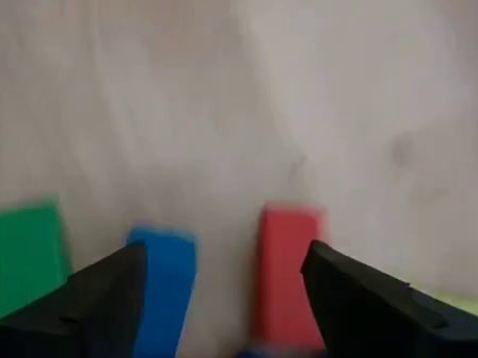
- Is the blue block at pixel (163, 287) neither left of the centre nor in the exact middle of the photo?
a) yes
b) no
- b
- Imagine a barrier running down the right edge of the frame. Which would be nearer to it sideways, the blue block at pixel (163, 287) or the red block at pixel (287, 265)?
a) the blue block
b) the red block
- b
